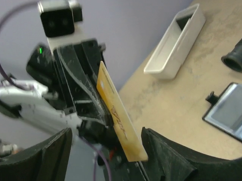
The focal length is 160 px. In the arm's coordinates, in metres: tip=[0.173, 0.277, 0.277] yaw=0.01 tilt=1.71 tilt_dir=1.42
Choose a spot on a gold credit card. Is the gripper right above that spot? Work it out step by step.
Gold credit card: pixel (118, 114)
Going straight down, the gripper lands at: (116, 126)
Error right in the picture: about 0.012 m
Error up in the picture: about 0.002 m
Picture right, in the arm's axes = (cos(yaw), sin(yaw)) = (cos(0.01), sin(0.01)) = (1.000, 0.010)
Picture up, in the arm's axes = (-sin(yaw), cos(yaw)) = (-0.010, 1.000)
Move = error right * picture right + error up * picture up = 0.012 * (1.000, 0.010) + 0.002 * (-0.010, 1.000) = (0.012, 0.002) m
New position = tip + move = (0.173, 0.277) + (0.012, 0.002) = (0.185, 0.279) m
Length of the move = sqrt(0.012^2 + 0.002^2) = 0.012 m
Lined up (within 0.02 m)? 0.012 < 0.02, so yes
